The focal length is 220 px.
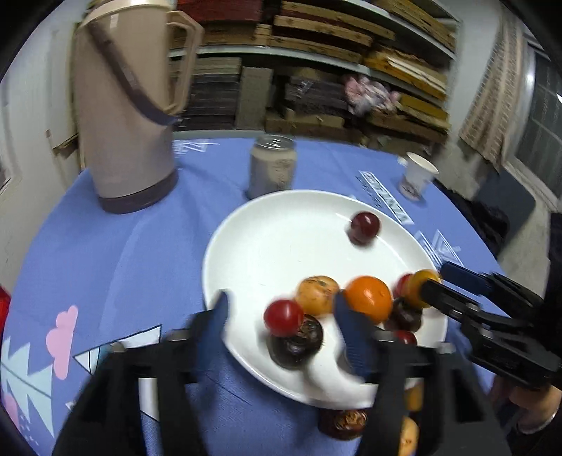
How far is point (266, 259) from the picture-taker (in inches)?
8.98

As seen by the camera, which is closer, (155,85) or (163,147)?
(155,85)

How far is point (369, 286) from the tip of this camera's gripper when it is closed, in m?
0.082

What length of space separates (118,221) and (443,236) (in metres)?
0.545

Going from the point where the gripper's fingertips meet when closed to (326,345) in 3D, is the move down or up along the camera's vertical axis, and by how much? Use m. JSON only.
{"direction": "down", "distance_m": 0.057}

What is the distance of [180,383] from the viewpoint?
0.168 feet

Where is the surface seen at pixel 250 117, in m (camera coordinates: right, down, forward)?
(-0.180, -0.707, 1.110)

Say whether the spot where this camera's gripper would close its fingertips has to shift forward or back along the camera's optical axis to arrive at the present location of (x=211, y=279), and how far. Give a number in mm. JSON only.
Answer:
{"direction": "forward", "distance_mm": 39}

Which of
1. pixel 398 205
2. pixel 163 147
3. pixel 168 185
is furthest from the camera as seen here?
pixel 398 205

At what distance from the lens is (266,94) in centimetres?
102.3

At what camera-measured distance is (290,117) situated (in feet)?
3.646

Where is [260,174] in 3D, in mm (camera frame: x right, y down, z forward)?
(-28, -84, 271)

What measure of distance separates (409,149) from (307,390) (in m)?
1.568

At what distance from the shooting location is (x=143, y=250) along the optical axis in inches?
8.69

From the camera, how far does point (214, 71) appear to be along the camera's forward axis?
86.1 cm

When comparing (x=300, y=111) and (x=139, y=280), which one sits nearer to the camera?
(x=139, y=280)

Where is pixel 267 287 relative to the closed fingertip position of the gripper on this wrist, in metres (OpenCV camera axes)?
(-0.014, 0.012, 0.073)

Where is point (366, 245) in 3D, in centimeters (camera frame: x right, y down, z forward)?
(11.0, 0.8, 26.6)

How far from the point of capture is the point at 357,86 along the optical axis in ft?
3.265

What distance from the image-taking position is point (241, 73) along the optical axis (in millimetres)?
912

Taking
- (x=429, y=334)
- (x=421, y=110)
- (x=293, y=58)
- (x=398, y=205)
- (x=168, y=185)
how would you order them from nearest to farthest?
(x=429, y=334), (x=168, y=185), (x=398, y=205), (x=293, y=58), (x=421, y=110)

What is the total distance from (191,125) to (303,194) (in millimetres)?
1136

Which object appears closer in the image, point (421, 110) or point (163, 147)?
point (163, 147)

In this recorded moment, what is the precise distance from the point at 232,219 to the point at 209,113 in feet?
3.698

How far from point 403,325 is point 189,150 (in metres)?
0.471

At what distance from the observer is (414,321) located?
16.6 centimetres

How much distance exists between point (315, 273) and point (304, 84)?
118.1 cm
